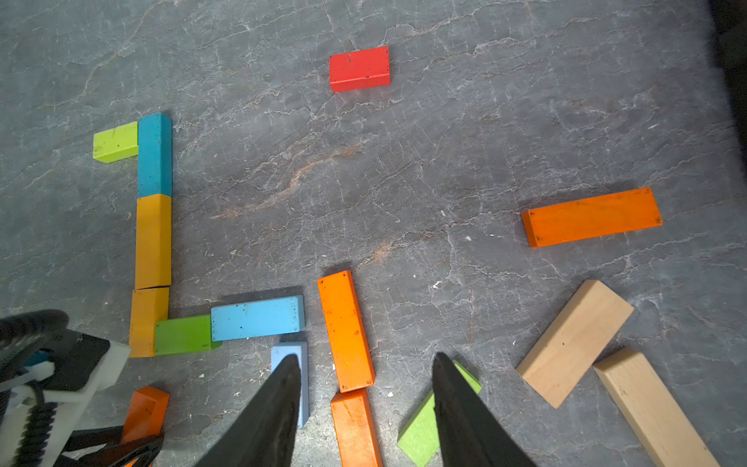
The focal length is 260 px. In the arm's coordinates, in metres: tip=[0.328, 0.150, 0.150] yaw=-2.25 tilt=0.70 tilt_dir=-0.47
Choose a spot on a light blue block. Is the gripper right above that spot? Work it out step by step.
Light blue block: at (256, 317)
Spot straight below the gripper: (396, 324)
Error right in the picture ≈ -0.126 m
Error up in the picture ≈ 0.003 m
Picture right, in the arm's axes = (cos(yaw), sin(yaw)) = (cos(-2.25), sin(-2.25)) = (-0.628, -0.778)
Picture up, in the arm's axes = (-sin(yaw), cos(yaw)) = (0.778, -0.628)
Move = error right × picture right + error up × picture up = -0.126 × (-0.628, -0.778) + 0.003 × (0.778, -0.628) = (0.081, 0.096) m
Target = tip + move = (0.328, 0.150) + (0.081, 0.096) = (0.409, 0.246) m
Length of the move = √(0.081² + 0.096²) = 0.126 m
Lined up (within 0.02 m)? 0.126 ≥ 0.02, so no
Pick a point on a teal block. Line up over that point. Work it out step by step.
Teal block: at (154, 155)
Spot straight below the gripper: (396, 324)
Error right in the picture ≈ -0.261 m
Error up in the picture ≈ 0.159 m
Picture right, in the arm's axes = (cos(yaw), sin(yaw)) = (cos(-2.25), sin(-2.25)) = (-0.628, -0.778)
Picture up, in the arm's axes = (-sin(yaw), cos(yaw)) = (0.778, -0.628)
Move = error right × picture right + error up × picture up = -0.261 × (-0.628, -0.778) + 0.159 × (0.778, -0.628) = (0.288, 0.103) m
Target = tip + move = (0.328, 0.150) + (0.288, 0.103) = (0.616, 0.253) m
Length of the move = √(0.288² + 0.103²) = 0.306 m
Lined up before moving (within 0.02 m)? 0.306 ≥ 0.02, so no
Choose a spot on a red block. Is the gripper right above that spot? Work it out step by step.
Red block: at (358, 68)
Spot straight below the gripper: (396, 324)
Error right in the picture ≈ -0.032 m
Error up in the picture ≈ 0.227 m
Picture right, in the arm's axes = (cos(yaw), sin(yaw)) = (cos(-2.25), sin(-2.25)) = (-0.628, -0.778)
Picture up, in the arm's axes = (-sin(yaw), cos(yaw)) = (0.778, -0.628)
Move = error right × picture right + error up × picture up = -0.032 × (-0.628, -0.778) + 0.227 × (0.778, -0.628) = (0.197, -0.118) m
Target = tip + move = (0.328, 0.150) + (0.197, -0.118) = (0.525, 0.032) m
Length of the move = √(0.197² + (-0.118)²) = 0.230 m
Lined up (within 0.02 m)? 0.230 ≥ 0.02, so no
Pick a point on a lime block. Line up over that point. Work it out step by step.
Lime block: at (115, 141)
Spot straight below the gripper: (396, 324)
Error right in the picture ≈ -0.317 m
Error up in the picture ≈ 0.180 m
Picture right, in the arm's axes = (cos(yaw), sin(yaw)) = (cos(-2.25), sin(-2.25)) = (-0.628, -0.778)
Picture up, in the arm's axes = (-sin(yaw), cos(yaw)) = (0.778, -0.628)
Move = error right × picture right + error up × picture up = -0.317 × (-0.628, -0.778) + 0.180 × (0.778, -0.628) = (0.339, 0.134) m
Target = tip + move = (0.328, 0.150) + (0.339, 0.134) = (0.667, 0.284) m
Length of the move = √(0.339² + 0.134²) = 0.365 m
Lined up before moving (within 0.02 m)? 0.365 ≥ 0.02, so no
